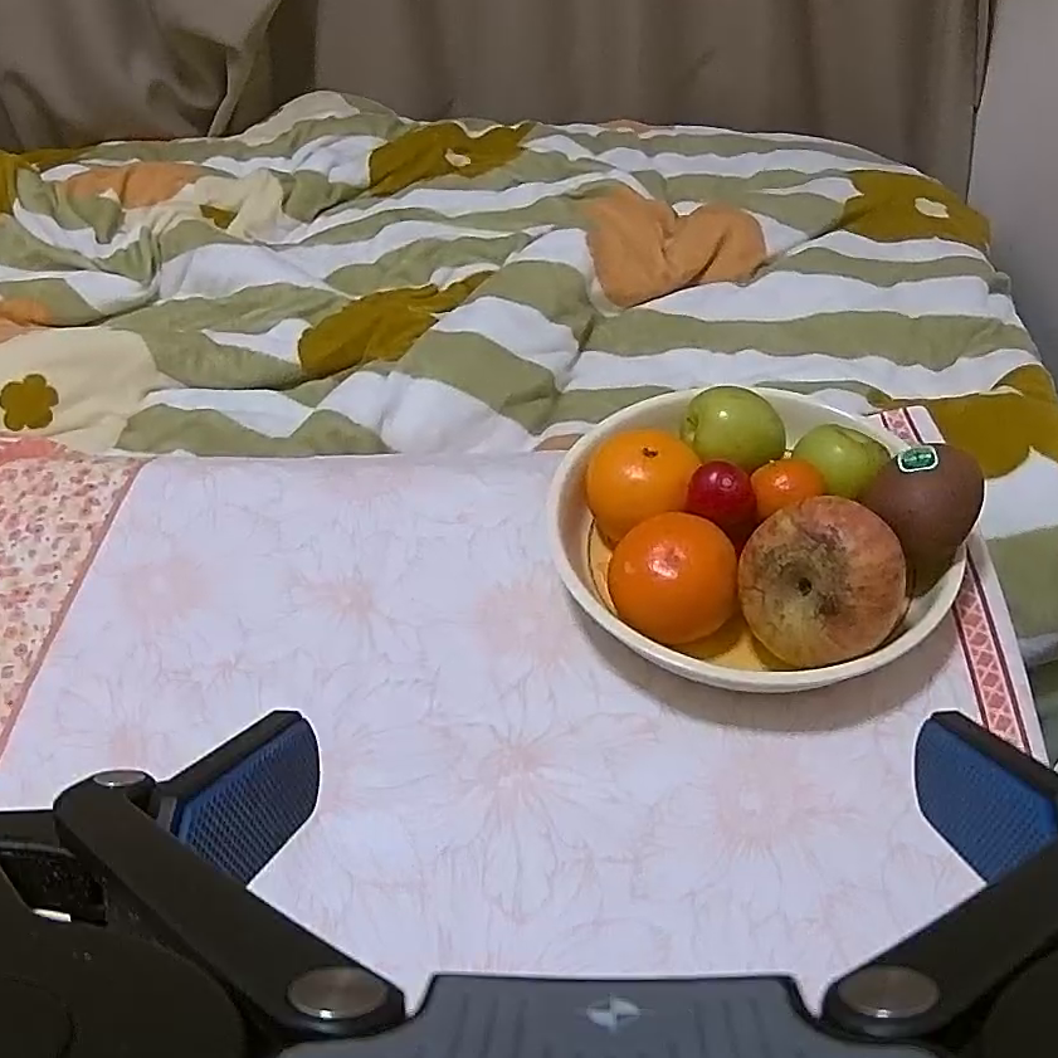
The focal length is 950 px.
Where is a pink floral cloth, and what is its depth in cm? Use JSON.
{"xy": [371, 632], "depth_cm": 43.1}
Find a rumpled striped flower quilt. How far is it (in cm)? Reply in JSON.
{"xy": [346, 279], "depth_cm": 104.7}
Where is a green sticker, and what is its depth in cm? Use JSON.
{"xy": [917, 461], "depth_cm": 41.6}
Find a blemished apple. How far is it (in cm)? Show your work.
Position in the image: (820, 581)
Endpoints: (744, 615), (901, 550)
Apparent size = √((901 − 744)² + (615 − 550)²) = 170 px
Physical size ≈ 7.1 cm
Distance from the camera = focal length × physical size / apparent size = 950 × 7.1 / 170 = 39.7 cm
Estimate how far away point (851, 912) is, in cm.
32.8
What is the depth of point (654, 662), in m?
0.38
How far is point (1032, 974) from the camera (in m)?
0.06
